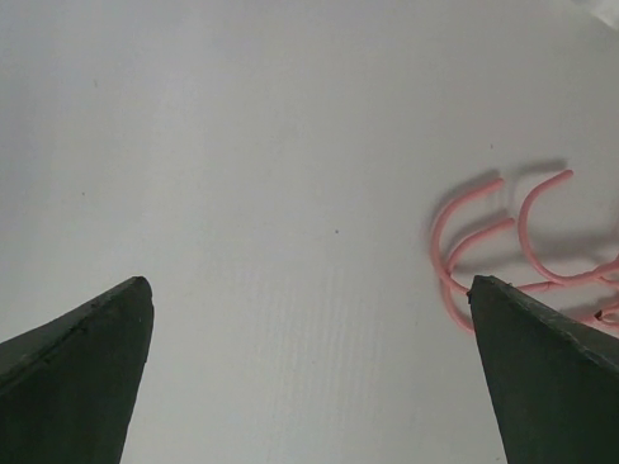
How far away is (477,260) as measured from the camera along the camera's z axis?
0.275m

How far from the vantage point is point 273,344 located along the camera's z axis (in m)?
0.257

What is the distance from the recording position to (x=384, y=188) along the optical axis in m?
0.262

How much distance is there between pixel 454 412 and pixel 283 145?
6.33 inches

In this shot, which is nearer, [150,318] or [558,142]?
[150,318]

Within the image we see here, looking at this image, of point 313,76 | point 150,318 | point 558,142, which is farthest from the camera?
point 558,142

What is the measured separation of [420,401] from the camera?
27.5 centimetres

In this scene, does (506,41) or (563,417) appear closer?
(563,417)

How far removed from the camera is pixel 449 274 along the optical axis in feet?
0.888

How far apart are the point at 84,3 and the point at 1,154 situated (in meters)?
0.073

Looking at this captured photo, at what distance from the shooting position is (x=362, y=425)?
26.9 centimetres

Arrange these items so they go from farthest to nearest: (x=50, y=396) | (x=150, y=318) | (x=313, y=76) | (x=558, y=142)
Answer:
(x=558, y=142), (x=313, y=76), (x=150, y=318), (x=50, y=396)

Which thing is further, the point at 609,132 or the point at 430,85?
the point at 609,132

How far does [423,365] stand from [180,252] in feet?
0.431

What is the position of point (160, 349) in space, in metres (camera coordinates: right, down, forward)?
(-0.067, 0.053, 0.247)

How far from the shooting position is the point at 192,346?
0.250 m

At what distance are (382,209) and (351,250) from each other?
0.025m

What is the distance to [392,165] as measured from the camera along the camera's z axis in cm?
26.2

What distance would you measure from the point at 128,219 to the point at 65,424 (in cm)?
15.1

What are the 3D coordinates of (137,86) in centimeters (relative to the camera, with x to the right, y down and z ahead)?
(-7.5, -6.3, 23.7)

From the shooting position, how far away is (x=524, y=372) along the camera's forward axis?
11.2 cm

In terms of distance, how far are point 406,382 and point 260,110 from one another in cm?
15.0

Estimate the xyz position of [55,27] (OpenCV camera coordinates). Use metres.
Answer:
(-0.107, -0.086, 0.228)
